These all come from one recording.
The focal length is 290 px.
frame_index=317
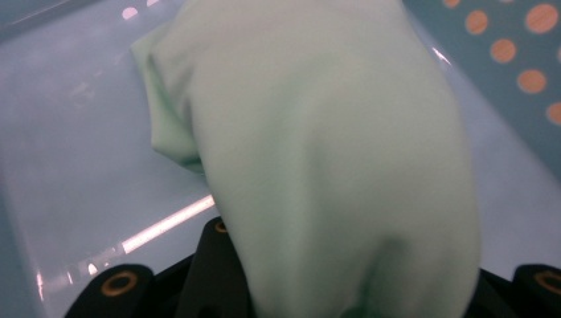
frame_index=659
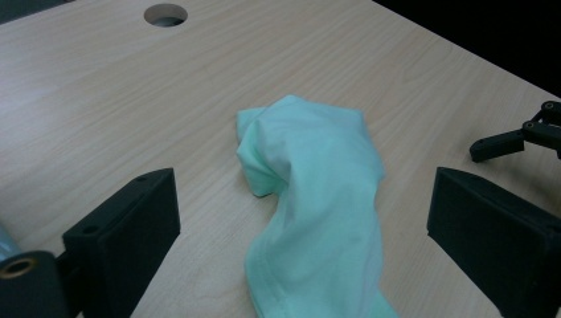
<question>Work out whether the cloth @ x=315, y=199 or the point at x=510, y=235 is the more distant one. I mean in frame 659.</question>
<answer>cloth @ x=315, y=199</answer>
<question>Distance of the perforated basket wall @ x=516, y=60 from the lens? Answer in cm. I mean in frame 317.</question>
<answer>10.5</answer>
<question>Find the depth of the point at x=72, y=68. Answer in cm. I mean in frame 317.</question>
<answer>13.1</answer>
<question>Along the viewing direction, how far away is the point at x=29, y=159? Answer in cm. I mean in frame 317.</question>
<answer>11.8</answer>
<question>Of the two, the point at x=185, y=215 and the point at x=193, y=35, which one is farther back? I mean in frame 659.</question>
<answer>point at x=193, y=35</answer>
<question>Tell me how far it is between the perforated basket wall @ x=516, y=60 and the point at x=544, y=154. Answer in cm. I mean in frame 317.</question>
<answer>3.9</answer>
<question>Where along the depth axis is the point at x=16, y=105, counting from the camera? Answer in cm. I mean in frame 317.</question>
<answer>12.5</answer>
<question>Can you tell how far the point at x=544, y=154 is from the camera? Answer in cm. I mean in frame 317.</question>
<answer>11.2</answer>
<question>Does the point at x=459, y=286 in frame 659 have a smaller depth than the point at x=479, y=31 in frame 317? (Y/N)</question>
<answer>N</answer>
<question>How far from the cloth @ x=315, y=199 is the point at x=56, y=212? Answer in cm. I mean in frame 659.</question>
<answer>18.0</answer>
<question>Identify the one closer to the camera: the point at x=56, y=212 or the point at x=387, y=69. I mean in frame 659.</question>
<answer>point at x=56, y=212</answer>
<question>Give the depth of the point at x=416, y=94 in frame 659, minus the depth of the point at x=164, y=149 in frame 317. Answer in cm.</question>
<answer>21.7</answer>
